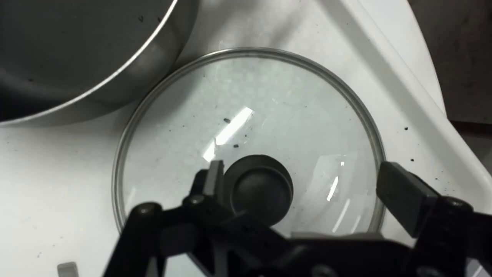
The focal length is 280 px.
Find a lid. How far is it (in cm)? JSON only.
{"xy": [253, 103], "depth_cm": 27.0}
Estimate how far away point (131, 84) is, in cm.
20.1
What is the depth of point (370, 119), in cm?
26.6
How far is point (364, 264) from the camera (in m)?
0.086
